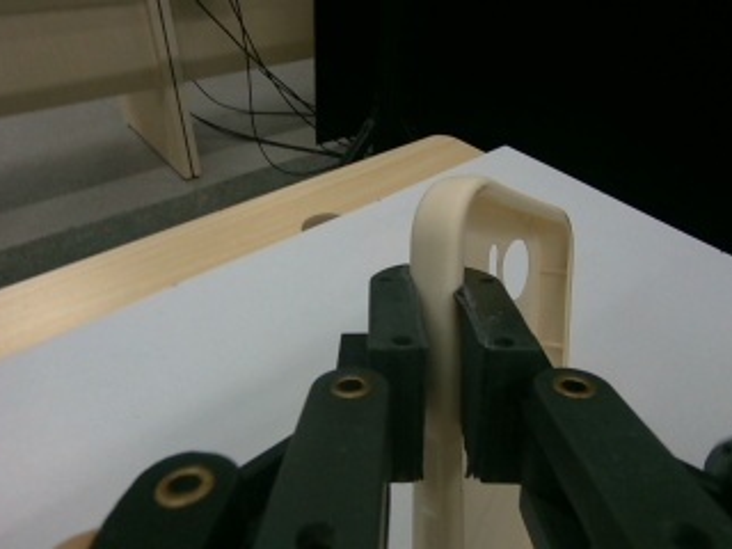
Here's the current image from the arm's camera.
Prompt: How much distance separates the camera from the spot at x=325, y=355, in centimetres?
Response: I'd estimate 33.1 cm.

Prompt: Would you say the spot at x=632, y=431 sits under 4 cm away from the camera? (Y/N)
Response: N.

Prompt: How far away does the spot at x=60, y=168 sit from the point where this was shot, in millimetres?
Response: About 1782 mm from the camera.

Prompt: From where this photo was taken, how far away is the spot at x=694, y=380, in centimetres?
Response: Roughly 32.4 cm.

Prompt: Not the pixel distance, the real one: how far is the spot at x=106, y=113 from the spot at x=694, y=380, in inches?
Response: Looks like 91.3 in.

